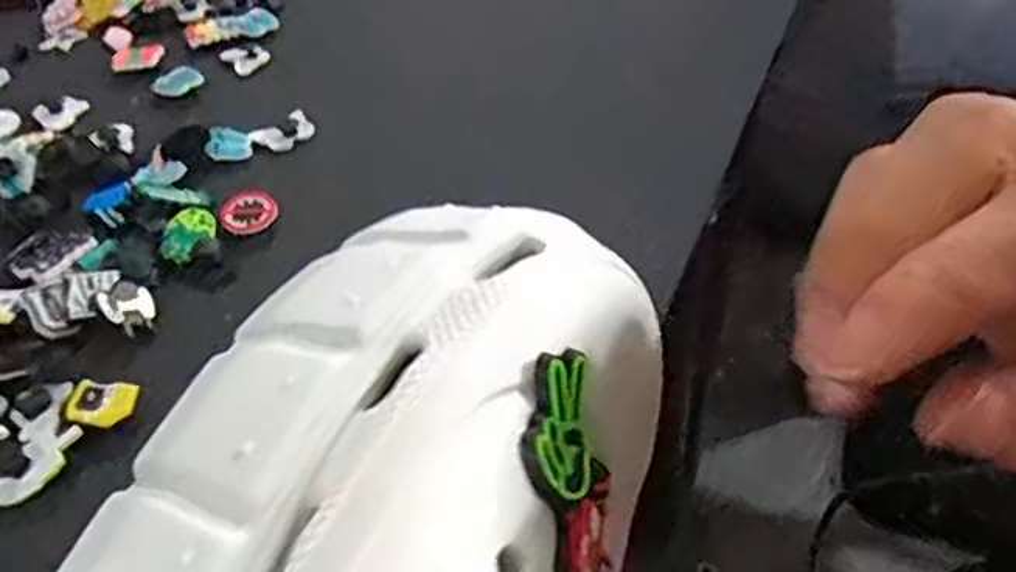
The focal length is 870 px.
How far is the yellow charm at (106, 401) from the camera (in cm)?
31.5
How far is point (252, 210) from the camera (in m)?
0.394
